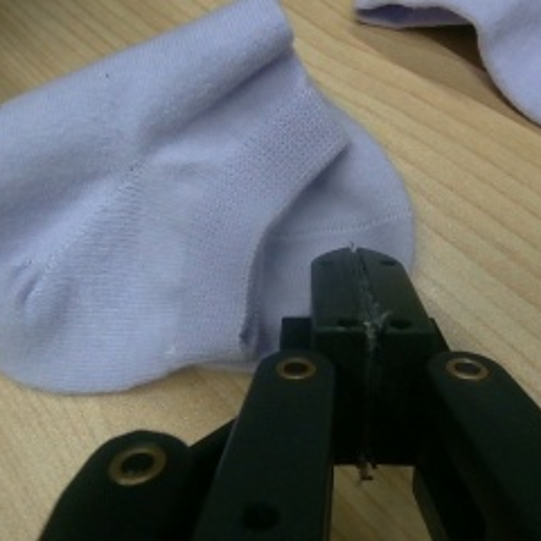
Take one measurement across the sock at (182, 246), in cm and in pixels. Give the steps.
Actual size ≈ 7.1 cm
Edge pixels: (102, 62), (233, 362)
Size in the image = √((233 - 102)² + (362 - 62)²) = 327 px
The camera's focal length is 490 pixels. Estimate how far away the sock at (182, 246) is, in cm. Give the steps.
Distance from the camera = focal length · actual size / size in the image = 490 · 7.1 / 327 = 10.6 cm
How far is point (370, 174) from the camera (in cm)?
11.4
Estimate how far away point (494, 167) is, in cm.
13.0
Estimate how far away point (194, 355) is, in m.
0.103
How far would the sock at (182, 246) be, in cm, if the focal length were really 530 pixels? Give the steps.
Distance from the camera = focal length · actual size / size in the image = 530 · 7.1 / 327 = 11.5 cm
